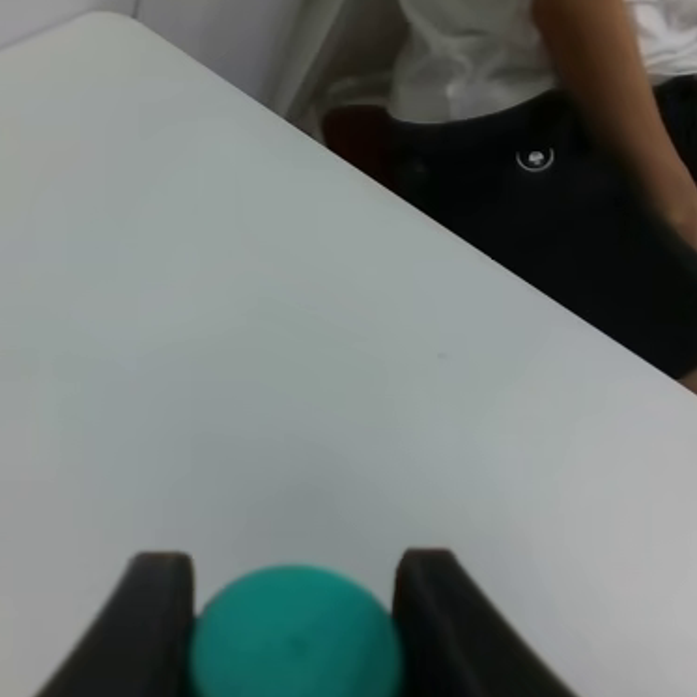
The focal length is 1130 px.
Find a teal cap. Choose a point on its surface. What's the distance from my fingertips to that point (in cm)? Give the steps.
Where the fingertips would meet: at (293, 631), depth ~ 12.4 cm
Teal cap: at (294, 675), depth ~ 10.6 cm
Forward = object depth - fingertip depth = 10.6 - 12.4 = -1.8 cm
Right of the fingertips ~ 0.0 cm
Down from the fingertips ~ 0.0 cm
Total distance = sqrt(forward**2 + right**2 + down**2) = sqrt((-1.8)**2 + 0.0**2 + 0.0**2) = 1.8 cm
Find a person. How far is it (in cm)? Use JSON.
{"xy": [589, 88], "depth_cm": 91.9}
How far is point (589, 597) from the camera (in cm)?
50.4
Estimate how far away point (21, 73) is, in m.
0.627
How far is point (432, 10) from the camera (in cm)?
97.9
